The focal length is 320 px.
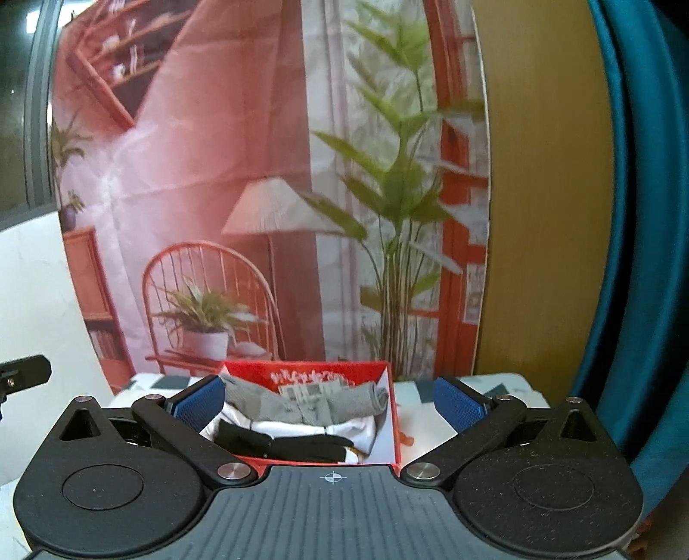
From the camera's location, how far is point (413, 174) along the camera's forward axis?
24.74 inches

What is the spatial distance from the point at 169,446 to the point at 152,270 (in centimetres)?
85.9

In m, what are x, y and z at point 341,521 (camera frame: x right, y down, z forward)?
(0.002, 0.037, 0.045)

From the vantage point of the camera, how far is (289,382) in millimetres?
573

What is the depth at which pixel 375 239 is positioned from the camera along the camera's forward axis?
695 millimetres

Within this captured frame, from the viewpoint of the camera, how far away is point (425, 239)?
68.1 cm

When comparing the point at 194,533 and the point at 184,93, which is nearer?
the point at 194,533

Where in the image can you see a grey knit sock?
(296, 407)

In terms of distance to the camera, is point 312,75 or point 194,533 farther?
point 312,75

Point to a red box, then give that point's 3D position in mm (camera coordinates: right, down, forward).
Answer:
(394, 427), at (87, 169, 403)

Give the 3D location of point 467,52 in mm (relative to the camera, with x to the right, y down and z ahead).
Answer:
(303, -544, 497)

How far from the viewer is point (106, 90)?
23.09 inches

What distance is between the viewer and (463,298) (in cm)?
72.0

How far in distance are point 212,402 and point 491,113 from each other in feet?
2.420

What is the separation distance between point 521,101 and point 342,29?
1.354ft

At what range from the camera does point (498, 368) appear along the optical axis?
2.419 feet

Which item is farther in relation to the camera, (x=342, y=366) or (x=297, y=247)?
(x=297, y=247)

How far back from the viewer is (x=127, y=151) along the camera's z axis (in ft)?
2.163

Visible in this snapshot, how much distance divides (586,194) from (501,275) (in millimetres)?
280
